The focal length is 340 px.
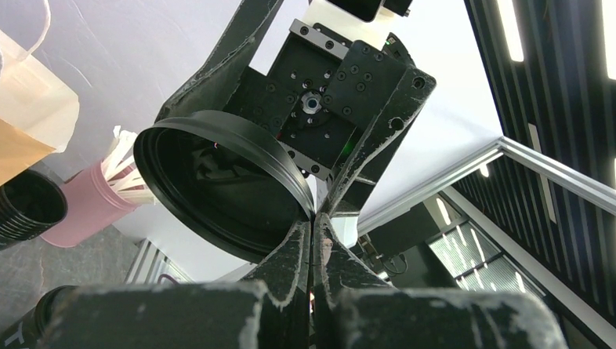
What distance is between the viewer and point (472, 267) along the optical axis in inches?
162.60

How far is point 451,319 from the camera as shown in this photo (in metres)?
0.031

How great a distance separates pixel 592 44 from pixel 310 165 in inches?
91.83

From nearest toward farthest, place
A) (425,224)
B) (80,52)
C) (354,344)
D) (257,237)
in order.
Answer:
(354,344)
(257,237)
(80,52)
(425,224)

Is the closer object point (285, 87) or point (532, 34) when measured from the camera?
point (285, 87)

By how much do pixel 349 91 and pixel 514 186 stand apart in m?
3.893

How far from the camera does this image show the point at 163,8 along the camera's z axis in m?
0.653

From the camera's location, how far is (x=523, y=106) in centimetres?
264.6

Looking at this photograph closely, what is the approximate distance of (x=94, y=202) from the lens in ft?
1.929

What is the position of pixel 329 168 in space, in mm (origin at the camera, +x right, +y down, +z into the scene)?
(16, -5, 244)

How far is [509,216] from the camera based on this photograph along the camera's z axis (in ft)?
12.870

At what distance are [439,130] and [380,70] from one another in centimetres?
70.2

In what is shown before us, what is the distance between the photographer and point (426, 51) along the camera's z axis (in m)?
0.763

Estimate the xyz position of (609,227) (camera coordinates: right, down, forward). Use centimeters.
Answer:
(224.7, 39.1, 244.5)

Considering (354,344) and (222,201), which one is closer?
(354,344)

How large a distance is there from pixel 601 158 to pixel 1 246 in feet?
9.416

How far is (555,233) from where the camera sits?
3173 mm

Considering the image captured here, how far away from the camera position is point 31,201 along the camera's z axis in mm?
478

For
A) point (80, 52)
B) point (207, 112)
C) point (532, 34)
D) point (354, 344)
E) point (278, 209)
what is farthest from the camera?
point (532, 34)

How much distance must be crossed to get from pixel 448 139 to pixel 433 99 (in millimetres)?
123

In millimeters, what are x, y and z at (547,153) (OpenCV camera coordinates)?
(1920, -170, 2645)

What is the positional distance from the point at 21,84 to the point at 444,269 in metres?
4.283

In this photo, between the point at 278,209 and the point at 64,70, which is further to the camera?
the point at 64,70
